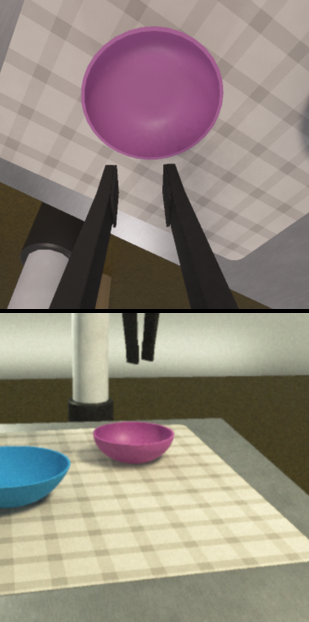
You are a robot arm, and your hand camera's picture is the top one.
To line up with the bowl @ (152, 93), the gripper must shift right.
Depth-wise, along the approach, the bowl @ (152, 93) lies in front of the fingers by 14.1 centimetres.
